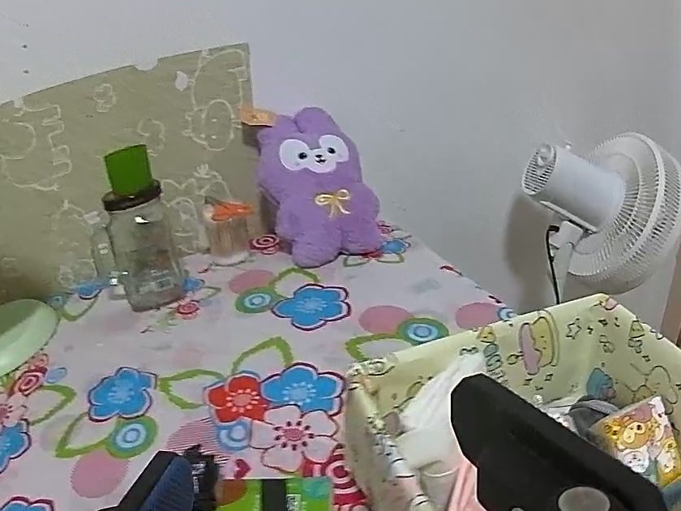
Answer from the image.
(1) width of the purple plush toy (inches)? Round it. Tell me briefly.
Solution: Somewhere near 5 inches.
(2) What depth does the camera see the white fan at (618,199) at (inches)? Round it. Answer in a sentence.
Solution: The depth is 29 inches.
